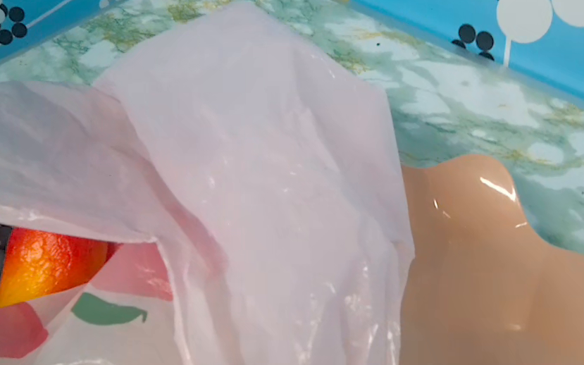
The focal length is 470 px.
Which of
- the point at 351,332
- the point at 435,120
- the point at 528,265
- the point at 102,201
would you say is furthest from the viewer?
the point at 435,120

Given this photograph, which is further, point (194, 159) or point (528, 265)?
point (528, 265)

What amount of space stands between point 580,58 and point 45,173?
457 mm

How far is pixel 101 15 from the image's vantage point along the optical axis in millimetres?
580

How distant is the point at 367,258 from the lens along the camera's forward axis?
0.138m

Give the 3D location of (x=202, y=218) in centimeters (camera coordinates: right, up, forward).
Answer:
(-3.2, -1.3, 17.9)

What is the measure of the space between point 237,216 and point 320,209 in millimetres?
32

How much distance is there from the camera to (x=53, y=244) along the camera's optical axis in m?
0.260

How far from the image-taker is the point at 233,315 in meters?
0.147

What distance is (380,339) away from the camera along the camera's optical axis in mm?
133

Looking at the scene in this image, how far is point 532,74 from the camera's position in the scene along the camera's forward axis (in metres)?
0.474

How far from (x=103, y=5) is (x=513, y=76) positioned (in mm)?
537

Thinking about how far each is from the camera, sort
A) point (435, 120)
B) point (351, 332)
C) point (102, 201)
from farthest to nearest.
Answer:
point (435, 120)
point (102, 201)
point (351, 332)

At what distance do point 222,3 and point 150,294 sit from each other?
457 mm

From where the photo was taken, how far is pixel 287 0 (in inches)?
22.45

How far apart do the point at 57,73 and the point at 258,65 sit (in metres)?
0.390

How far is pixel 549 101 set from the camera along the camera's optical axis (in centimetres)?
42.0

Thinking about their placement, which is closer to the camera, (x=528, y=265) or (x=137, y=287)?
(x=137, y=287)

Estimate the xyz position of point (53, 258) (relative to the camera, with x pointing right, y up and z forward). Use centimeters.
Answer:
(-12.4, -3.8, 25.8)

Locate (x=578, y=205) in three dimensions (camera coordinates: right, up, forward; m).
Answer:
(0.220, -0.017, 0.345)

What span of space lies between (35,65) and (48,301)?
1.190 feet

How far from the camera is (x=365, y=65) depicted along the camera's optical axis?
47.6cm
